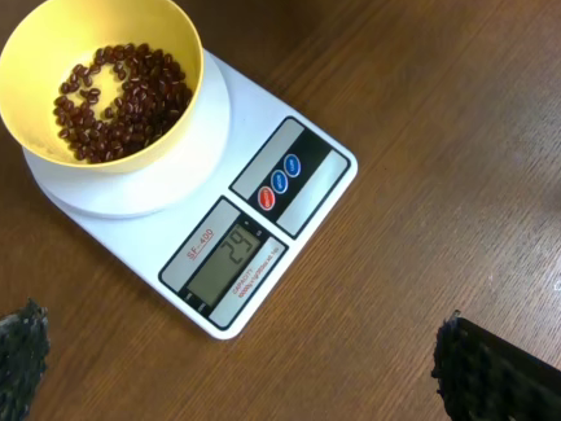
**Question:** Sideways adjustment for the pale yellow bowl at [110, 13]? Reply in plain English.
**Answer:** It comes to 88 millimeters to the left.

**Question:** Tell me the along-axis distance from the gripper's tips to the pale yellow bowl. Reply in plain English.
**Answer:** 220 millimeters in the pointing direction.

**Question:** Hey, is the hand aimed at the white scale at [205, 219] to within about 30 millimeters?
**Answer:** no

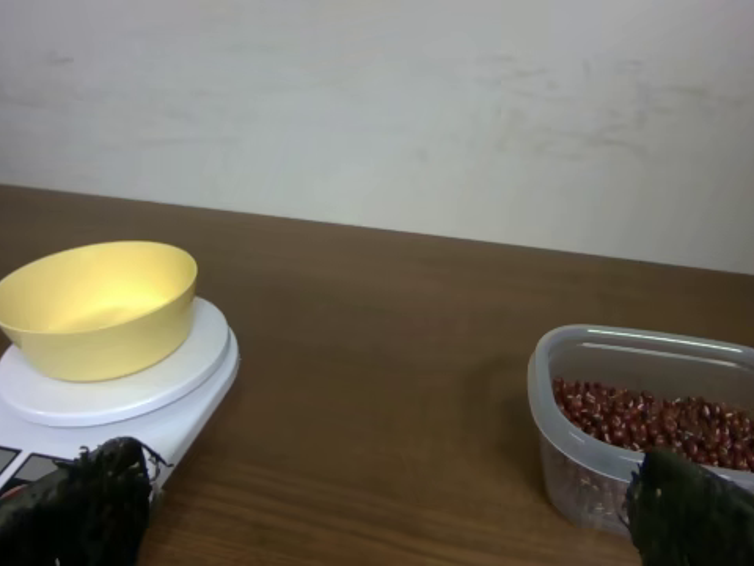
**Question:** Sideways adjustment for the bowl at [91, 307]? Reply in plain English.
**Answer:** It comes to 224 millimeters to the left.

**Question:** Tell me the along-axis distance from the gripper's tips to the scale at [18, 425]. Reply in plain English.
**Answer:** 160 millimeters in the pointing direction.

